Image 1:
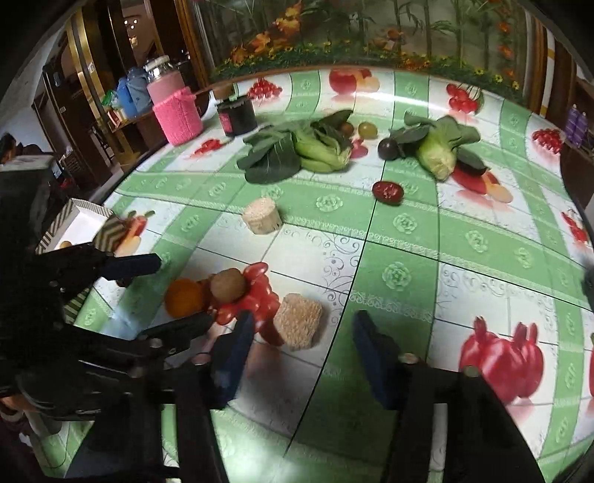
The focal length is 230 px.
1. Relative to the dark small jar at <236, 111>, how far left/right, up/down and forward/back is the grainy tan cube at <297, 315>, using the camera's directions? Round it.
10 cm to the right, 25 cm down and 17 cm back
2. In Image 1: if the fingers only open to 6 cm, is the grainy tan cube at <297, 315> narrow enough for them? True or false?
True
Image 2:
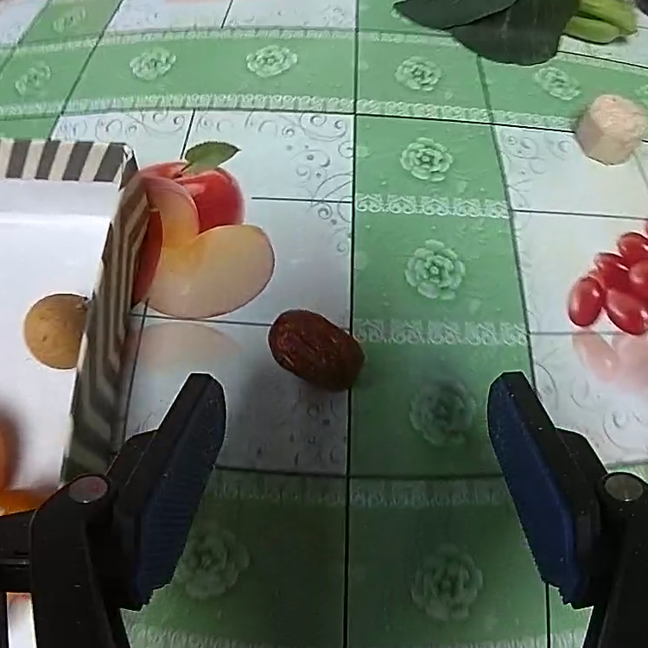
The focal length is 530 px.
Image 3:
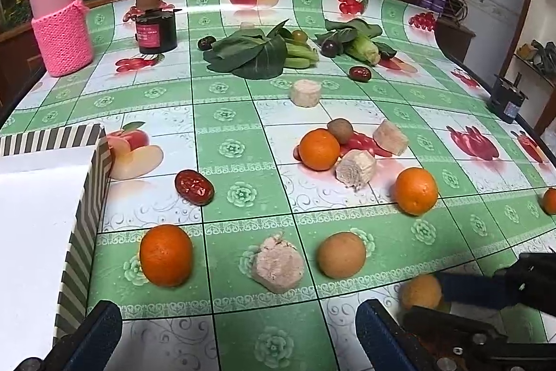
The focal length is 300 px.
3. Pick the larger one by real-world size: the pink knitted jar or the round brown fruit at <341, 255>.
The pink knitted jar
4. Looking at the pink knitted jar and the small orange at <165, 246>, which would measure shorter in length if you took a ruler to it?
The small orange
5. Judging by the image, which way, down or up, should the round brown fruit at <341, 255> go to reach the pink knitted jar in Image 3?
Up
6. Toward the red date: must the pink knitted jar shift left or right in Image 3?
Right
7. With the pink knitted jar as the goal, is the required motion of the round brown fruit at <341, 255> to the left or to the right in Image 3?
Left
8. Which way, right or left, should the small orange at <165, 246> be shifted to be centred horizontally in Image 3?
Right
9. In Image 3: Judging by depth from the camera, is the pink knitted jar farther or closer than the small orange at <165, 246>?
Farther
